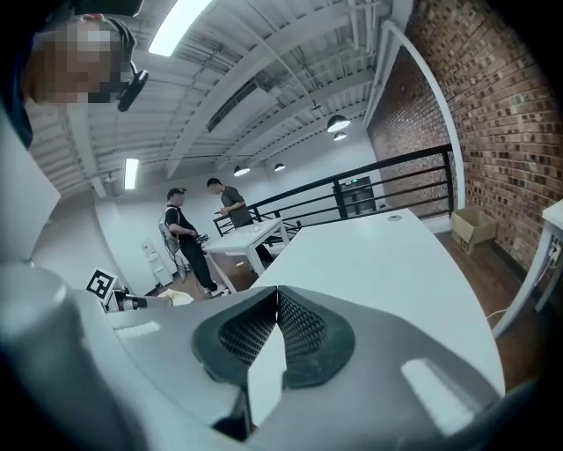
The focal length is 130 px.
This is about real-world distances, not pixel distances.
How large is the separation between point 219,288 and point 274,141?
15.939ft

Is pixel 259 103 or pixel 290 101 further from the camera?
pixel 290 101

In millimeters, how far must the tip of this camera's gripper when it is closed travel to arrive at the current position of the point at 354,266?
332

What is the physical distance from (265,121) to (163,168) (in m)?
3.06

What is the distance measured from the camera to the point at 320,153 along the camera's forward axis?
5.05 metres

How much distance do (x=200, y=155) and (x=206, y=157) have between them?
0.27 meters

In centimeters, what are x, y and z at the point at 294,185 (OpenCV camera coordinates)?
(55.3, -164.1, 587.5)

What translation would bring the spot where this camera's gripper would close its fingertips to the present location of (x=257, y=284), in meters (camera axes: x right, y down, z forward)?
(-0.080, 0.166, 0.334)

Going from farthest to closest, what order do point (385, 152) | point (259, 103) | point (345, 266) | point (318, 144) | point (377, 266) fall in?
point (318, 144) > point (385, 152) > point (259, 103) > point (345, 266) > point (377, 266)

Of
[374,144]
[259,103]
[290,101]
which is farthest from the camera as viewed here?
[374,144]

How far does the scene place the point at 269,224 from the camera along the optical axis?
1.27 meters

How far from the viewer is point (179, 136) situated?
2024mm

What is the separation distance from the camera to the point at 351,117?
3899mm

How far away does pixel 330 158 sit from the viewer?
195.47 inches

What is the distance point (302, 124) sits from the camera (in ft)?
12.40

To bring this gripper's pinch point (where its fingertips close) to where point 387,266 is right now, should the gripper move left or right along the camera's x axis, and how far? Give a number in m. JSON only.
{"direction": "right", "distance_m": 0.283}

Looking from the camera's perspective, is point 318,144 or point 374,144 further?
point 318,144

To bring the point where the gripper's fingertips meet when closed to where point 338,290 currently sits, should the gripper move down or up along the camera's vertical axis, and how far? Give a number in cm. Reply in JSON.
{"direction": "down", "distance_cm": 11.7}

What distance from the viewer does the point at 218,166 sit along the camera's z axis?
4.04 m

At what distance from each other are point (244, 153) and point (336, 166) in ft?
11.89

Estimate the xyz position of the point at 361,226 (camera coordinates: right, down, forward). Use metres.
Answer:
(0.356, 0.022, 0.541)

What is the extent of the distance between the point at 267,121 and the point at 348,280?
365.4 cm

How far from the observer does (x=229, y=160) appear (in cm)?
373.7

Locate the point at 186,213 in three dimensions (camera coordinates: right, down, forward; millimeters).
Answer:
(-2713, -234, 3339)

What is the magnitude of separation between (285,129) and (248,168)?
1.78 metres

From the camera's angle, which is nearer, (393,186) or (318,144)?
(393,186)

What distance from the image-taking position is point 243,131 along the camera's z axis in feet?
9.93
